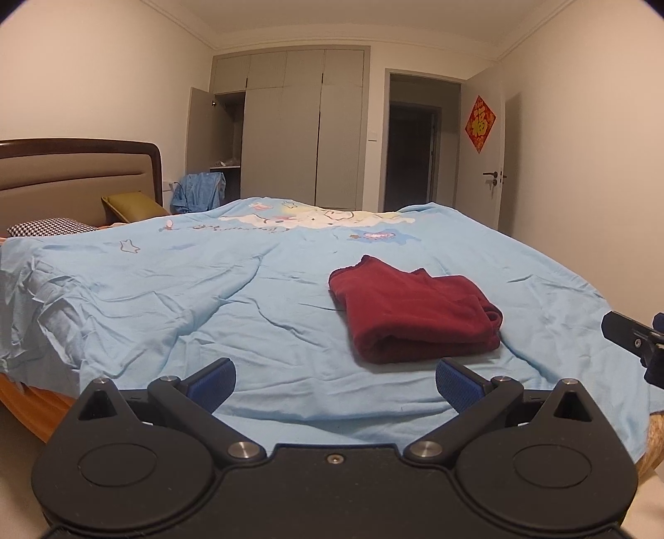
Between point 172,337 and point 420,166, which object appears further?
point 420,166

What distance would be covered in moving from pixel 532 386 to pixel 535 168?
248.2 centimetres

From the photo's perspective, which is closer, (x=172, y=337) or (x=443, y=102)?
(x=172, y=337)

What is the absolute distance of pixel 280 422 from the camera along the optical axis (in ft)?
0.935

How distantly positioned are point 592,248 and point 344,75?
278.0 centimetres

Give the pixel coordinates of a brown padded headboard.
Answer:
(78, 178)

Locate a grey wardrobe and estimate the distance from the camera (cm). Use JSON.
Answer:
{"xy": [286, 124], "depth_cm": 291.2}

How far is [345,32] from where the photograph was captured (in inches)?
99.27

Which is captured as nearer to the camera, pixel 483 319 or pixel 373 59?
pixel 483 319

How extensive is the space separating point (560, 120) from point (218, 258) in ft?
7.970

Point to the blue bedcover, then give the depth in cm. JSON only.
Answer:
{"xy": [165, 298], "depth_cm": 45.4}

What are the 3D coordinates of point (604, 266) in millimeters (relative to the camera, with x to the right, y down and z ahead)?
(1601, -115, 1353)

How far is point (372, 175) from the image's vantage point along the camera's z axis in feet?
9.936

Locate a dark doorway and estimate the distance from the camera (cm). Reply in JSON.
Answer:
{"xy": [415, 141], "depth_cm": 425.7}

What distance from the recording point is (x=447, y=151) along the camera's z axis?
387.7 cm

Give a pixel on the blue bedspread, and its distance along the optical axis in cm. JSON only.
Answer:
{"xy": [207, 298], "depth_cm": 45.0}

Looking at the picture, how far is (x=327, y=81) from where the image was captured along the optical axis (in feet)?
8.980

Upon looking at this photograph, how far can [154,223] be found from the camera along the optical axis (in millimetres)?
1074

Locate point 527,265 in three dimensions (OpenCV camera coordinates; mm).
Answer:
(545, -59, 777)

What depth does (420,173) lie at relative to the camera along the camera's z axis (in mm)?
4396

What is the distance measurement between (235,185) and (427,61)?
2.539m

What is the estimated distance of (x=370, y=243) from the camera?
98.6cm
